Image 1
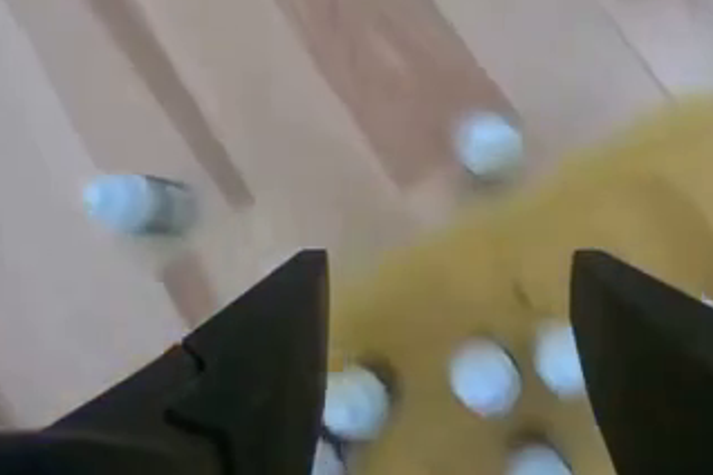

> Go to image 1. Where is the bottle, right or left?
left
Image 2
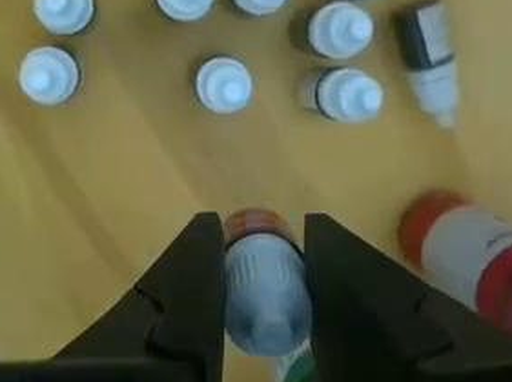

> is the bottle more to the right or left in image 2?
right
